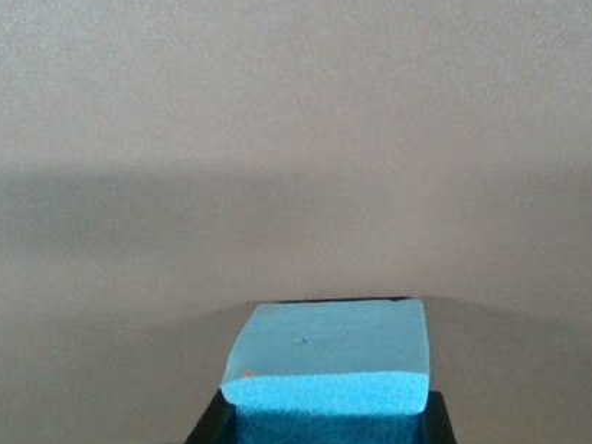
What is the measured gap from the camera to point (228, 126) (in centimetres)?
20.0

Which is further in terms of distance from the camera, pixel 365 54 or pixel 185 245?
pixel 185 245

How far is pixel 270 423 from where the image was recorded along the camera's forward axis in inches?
5.96

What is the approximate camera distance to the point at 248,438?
15.2 cm

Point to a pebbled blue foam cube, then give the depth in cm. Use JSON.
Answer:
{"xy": [324, 428], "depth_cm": 15.0}

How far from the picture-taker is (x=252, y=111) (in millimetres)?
197

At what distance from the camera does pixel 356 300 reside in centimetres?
20.6

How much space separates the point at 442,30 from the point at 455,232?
0.069m

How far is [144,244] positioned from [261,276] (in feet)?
0.147

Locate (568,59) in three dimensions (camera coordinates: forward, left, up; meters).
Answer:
(0.176, -0.090, 0.054)

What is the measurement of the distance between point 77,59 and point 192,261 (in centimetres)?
8.1

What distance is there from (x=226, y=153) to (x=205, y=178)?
0.040 feet

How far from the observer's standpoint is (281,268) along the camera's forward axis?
8.21 inches

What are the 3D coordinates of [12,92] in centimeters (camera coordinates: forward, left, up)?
(21.0, 10.0, 4.6)

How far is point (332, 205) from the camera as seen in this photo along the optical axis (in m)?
0.200

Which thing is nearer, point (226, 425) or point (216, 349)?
point (226, 425)

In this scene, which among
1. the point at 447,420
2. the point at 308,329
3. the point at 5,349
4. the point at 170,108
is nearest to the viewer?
the point at 447,420

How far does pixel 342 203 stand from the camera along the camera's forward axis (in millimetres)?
199
